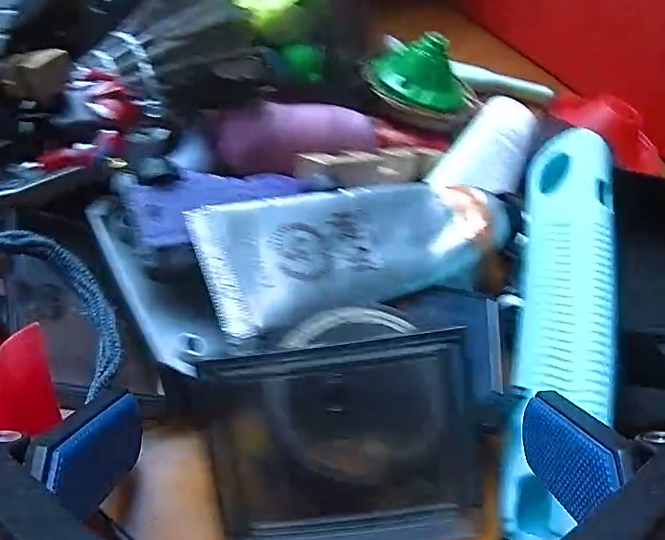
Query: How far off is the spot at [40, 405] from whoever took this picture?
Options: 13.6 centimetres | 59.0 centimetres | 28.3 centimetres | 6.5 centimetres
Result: 13.6 centimetres
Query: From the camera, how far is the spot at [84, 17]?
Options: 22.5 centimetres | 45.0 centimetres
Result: 22.5 centimetres
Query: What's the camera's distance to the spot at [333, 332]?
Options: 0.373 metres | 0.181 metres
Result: 0.181 metres
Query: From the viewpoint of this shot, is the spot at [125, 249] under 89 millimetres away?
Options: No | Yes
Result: No
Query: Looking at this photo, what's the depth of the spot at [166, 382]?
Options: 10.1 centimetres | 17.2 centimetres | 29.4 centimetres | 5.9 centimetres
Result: 17.2 centimetres
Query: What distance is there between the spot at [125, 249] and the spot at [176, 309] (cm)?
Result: 2.2 centimetres
